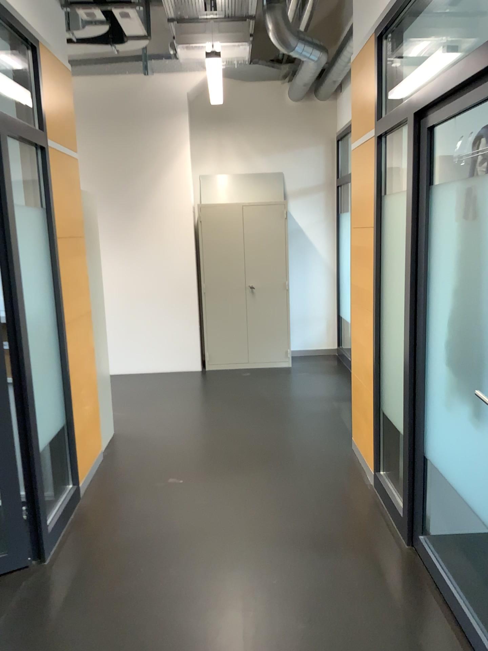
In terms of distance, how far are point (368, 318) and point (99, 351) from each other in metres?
1.97

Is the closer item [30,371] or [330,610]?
[330,610]

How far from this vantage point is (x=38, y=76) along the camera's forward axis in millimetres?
2955

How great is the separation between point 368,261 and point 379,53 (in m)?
1.13

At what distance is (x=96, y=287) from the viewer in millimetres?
4020

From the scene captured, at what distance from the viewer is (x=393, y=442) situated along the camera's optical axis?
9.89ft

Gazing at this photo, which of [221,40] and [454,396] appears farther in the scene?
[221,40]

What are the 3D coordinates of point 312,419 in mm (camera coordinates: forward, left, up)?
(4570, -587, -852)

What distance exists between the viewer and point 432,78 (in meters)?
2.02

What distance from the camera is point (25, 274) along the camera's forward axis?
2.54 meters

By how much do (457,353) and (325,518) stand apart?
1328mm

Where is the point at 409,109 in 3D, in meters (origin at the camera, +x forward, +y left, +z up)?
(2.33, -0.71, 0.90)

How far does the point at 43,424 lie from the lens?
9.51 ft

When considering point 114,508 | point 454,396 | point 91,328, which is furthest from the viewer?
point 91,328

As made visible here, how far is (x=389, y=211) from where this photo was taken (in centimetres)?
299

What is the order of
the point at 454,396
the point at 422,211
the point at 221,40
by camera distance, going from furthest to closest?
the point at 221,40
the point at 422,211
the point at 454,396

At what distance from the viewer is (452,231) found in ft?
7.03

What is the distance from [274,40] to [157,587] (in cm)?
406

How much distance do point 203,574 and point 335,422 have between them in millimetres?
2199

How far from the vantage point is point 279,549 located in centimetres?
270

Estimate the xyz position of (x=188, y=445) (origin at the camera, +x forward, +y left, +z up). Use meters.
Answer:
(4.09, 0.41, -0.96)

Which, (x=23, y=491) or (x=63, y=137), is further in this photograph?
(x=63, y=137)

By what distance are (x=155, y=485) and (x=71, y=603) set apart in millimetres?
1108
